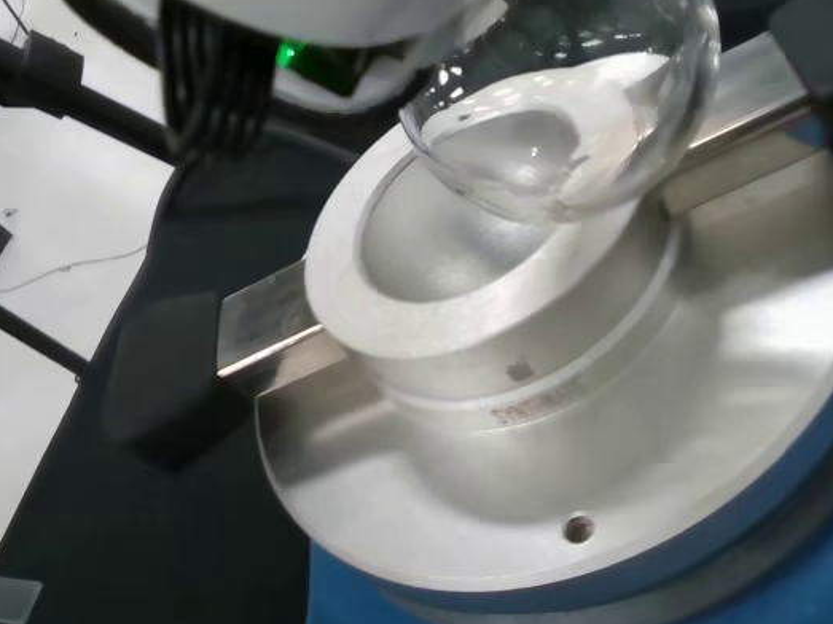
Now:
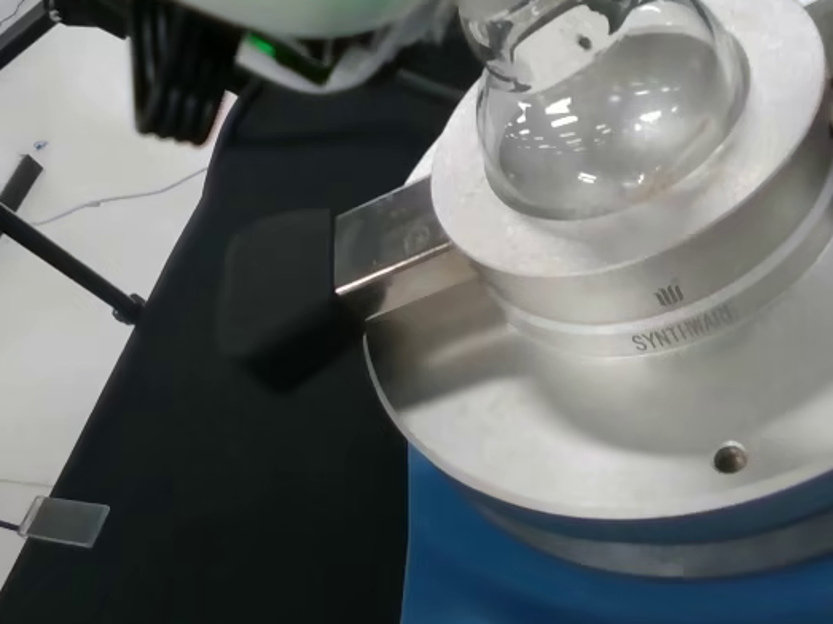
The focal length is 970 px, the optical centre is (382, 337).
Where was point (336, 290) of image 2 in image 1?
[219, 372]
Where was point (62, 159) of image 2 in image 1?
[32, 226]
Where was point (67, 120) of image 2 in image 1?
[37, 186]
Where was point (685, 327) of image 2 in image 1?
[539, 400]
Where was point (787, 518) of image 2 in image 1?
[640, 584]
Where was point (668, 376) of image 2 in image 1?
[527, 448]
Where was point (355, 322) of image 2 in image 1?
[244, 400]
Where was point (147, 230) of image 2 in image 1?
[116, 293]
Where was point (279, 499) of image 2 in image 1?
[205, 571]
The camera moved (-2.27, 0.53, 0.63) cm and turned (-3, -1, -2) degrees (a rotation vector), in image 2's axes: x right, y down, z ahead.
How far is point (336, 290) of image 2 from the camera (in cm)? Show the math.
Same point in image 1: (219, 372)
Lens distortion: small
Corrected for the turn = (219, 372) rotated by (3, 1, 2) degrees = (236, 316)
Parallax in x = 236 − 336 = -100 px
Pixels from centre = 236 − 382 = -146 px
Depth = (focal length × move right − pixels from centre × move ahead) / parallax = (970 × (-2.27) − (-146) × 0.63) / (-100) = (-2201.9 − (-91.98)) / (-100) = -2109.92 / (-100) = 21.1 cm
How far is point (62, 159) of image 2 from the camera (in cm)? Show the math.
Same point in image 1: (32, 226)
Lens distortion: small
Corrected for the turn = (32, 226) rotated by (3, 1, 2) degrees = (53, 163)
Parallax in x = 53 − 62 = -9 px, too small to triangulate
Depth ≈ 239.9 cm
